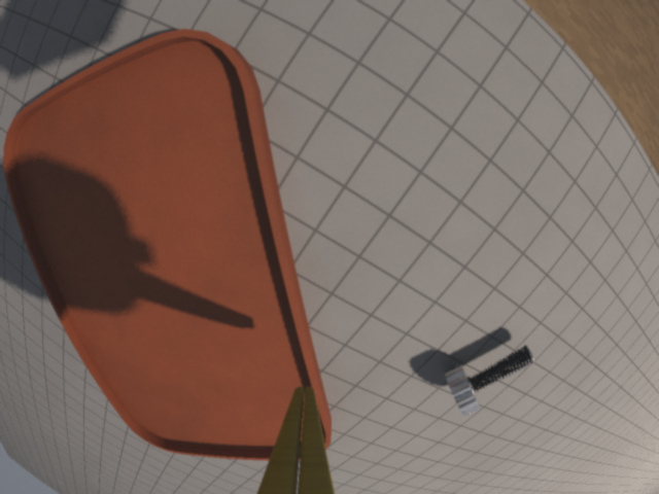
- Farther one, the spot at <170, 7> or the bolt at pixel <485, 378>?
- The bolt at pixel <485, 378>.
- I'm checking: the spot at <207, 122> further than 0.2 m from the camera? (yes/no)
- No.
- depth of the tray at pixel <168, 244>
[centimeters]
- About 11.7 cm.
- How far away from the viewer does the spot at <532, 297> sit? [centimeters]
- About 12.6 cm.
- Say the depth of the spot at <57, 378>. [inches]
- About 6.4 in.
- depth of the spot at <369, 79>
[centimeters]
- About 9.6 cm.
